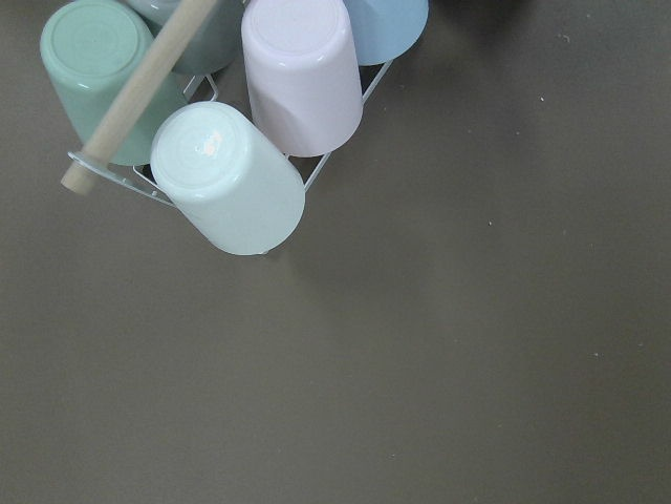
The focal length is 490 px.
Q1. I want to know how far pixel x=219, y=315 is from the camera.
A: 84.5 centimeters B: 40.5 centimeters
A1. B: 40.5 centimeters

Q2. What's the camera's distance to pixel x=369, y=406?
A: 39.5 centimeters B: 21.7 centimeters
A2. A: 39.5 centimeters

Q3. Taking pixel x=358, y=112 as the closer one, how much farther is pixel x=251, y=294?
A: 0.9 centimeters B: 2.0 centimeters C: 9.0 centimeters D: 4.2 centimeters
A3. C: 9.0 centimeters

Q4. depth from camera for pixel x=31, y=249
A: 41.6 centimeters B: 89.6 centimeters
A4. A: 41.6 centimeters

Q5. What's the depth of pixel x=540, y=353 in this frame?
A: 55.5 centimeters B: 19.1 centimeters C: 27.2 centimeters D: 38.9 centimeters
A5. D: 38.9 centimeters

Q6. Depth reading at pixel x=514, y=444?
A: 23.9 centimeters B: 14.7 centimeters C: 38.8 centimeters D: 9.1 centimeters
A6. C: 38.8 centimeters

